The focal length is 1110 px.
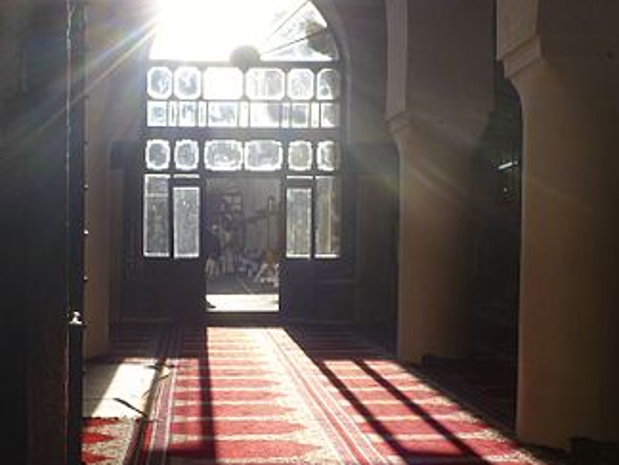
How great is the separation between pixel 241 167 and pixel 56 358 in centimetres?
1280

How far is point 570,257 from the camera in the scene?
589cm

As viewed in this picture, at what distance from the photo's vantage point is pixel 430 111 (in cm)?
915

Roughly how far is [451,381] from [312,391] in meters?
1.27

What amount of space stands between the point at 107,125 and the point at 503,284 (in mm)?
4428

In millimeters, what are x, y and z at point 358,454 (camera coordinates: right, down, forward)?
(254, 1157, 5775)

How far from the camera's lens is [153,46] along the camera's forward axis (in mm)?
15077

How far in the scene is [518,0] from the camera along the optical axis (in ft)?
19.5

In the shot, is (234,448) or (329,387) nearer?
(234,448)

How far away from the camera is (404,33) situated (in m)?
9.09

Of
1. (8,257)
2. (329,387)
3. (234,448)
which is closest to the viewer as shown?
(8,257)

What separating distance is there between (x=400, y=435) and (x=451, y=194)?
3.67 m

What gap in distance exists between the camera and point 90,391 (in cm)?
809

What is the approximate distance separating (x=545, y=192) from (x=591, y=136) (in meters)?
0.37

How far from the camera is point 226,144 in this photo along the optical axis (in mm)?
15126

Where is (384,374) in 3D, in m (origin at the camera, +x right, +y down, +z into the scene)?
(0.64, 1.20, 9.44)

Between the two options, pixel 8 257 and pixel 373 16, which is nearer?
pixel 8 257

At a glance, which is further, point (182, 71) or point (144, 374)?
point (182, 71)

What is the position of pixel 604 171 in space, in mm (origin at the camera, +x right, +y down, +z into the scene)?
(1545, -319, 5853)

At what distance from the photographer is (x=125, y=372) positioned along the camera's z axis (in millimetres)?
9398

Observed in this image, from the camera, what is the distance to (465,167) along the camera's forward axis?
9551 mm

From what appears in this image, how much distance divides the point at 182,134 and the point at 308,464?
9.98m

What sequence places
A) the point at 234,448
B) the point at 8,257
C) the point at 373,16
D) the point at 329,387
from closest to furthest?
1. the point at 8,257
2. the point at 234,448
3. the point at 329,387
4. the point at 373,16
